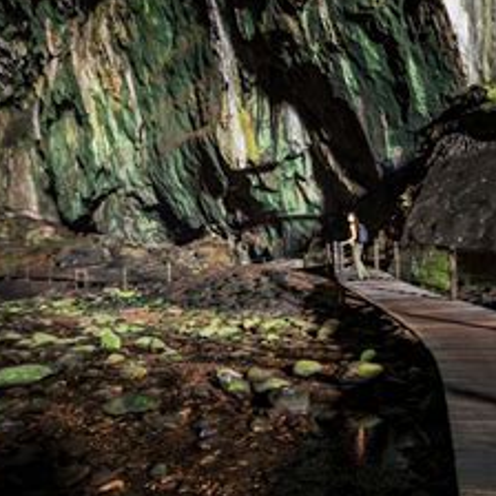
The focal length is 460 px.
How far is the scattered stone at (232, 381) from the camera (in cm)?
481.4
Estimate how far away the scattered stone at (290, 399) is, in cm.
423.4
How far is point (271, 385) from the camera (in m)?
4.633
